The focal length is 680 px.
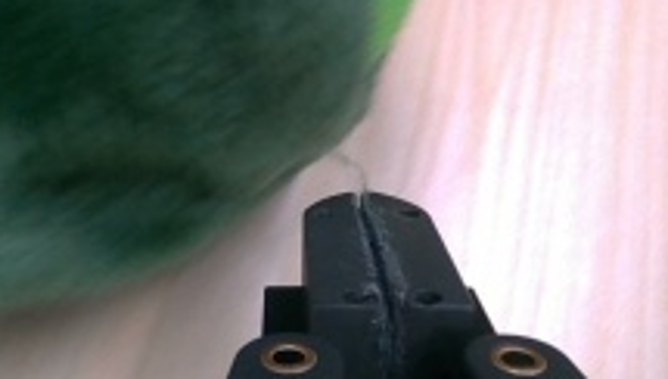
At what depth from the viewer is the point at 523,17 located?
0.19 m

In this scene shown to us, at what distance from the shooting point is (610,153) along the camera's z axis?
0.18 m

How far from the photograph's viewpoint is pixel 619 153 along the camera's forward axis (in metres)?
0.18

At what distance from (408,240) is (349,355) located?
2.2cm

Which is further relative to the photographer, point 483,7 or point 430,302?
point 483,7

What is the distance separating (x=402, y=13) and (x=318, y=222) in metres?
0.10

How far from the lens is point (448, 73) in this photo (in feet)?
0.58

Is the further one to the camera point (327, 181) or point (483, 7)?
point (483, 7)

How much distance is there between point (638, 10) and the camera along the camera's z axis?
207mm

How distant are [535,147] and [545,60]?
0.097 feet

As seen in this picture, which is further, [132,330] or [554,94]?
[554,94]

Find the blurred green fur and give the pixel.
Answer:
[1,69]

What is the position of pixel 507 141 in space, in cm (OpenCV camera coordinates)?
(4.3, -1.2, 17.2)

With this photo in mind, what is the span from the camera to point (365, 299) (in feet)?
0.26

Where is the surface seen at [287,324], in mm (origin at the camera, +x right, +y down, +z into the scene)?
(-6, 17, 85)

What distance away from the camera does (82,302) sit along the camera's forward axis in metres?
0.13

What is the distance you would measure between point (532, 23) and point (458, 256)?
7.9 centimetres

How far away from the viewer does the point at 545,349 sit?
7.3cm
